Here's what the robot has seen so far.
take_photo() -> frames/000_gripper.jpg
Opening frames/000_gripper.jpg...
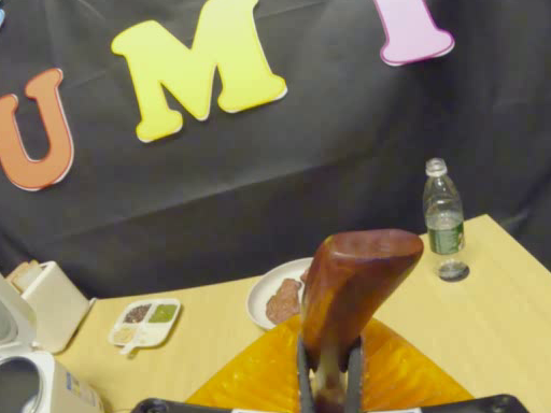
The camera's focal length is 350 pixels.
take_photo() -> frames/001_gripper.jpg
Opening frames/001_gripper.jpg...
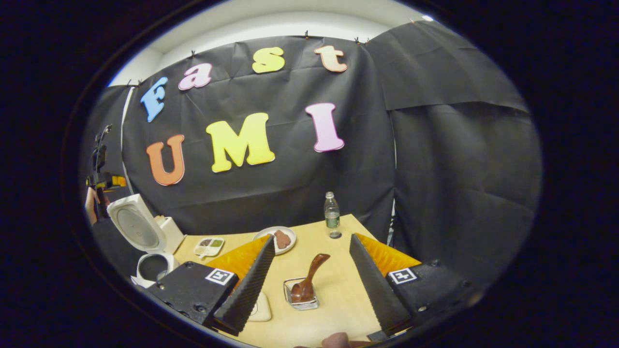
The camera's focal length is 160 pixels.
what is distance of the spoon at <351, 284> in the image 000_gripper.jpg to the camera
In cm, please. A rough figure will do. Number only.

9

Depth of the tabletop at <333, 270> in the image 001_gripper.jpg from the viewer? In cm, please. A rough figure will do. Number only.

42

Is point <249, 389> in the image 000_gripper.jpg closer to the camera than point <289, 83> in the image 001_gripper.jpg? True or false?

True

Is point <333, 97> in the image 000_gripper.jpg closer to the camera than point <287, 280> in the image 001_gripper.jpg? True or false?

False

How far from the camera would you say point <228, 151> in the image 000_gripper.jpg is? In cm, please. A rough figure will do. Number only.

73

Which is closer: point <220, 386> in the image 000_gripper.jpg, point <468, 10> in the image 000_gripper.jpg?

point <220, 386> in the image 000_gripper.jpg

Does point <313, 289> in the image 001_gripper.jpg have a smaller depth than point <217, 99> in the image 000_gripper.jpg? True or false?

True

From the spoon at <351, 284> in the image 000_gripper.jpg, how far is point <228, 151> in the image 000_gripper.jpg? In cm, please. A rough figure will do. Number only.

67

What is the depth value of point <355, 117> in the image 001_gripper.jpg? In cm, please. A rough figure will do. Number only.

84

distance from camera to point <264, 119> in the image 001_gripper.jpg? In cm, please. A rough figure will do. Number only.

74

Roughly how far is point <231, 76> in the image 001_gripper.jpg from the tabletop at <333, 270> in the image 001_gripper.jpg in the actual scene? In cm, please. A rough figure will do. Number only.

117

